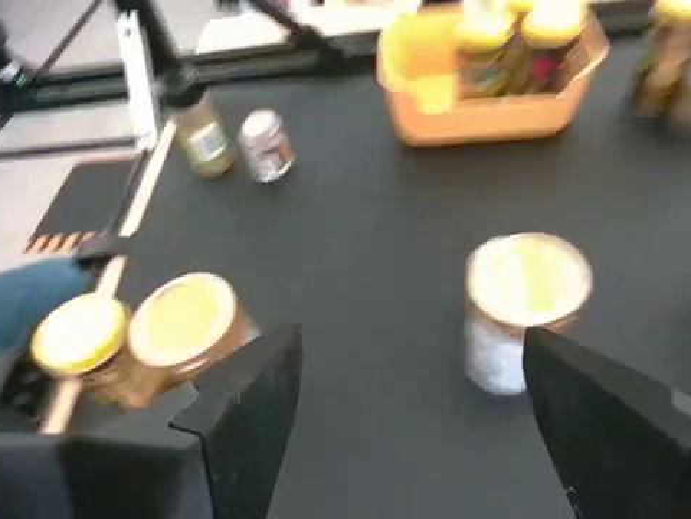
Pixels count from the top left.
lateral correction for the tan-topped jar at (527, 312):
right
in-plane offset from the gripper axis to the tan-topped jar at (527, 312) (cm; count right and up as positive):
7, -5
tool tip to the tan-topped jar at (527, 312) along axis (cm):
12
